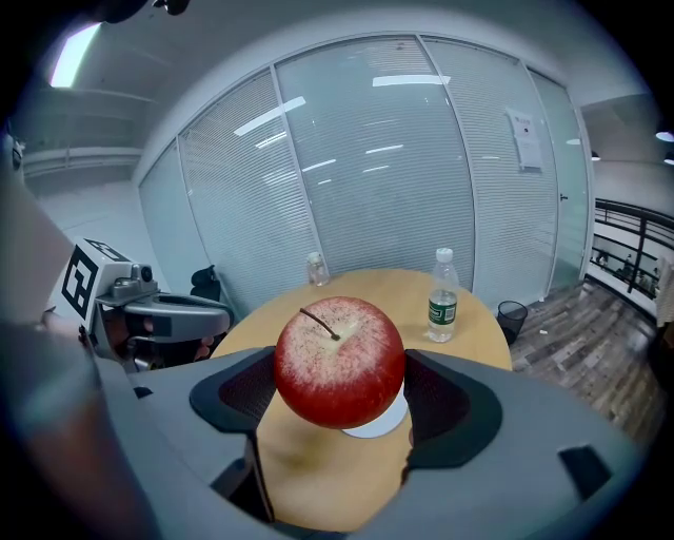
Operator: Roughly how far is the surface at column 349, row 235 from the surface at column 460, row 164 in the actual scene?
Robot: Approximately 0.875 m.
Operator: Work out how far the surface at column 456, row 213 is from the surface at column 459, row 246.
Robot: Roughly 0.223 m in a straight line.
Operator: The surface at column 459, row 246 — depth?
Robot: Around 0.926 m.
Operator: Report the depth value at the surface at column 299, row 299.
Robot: 0.785 m.
